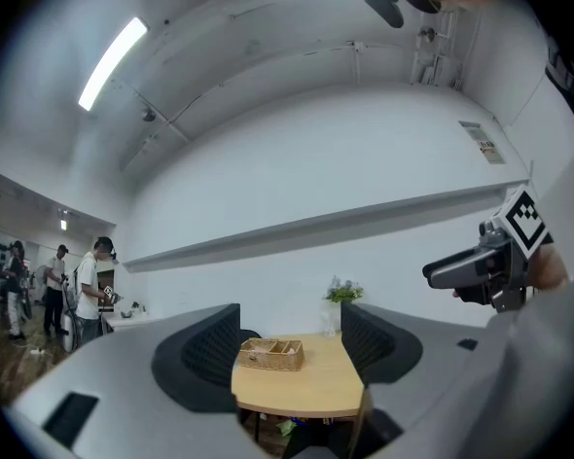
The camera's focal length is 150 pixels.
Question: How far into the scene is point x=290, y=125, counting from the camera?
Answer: 122.2 centimetres

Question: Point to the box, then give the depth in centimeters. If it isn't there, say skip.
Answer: x=271, y=354, 49.8 centimetres

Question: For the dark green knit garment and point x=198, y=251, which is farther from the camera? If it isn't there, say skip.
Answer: skip

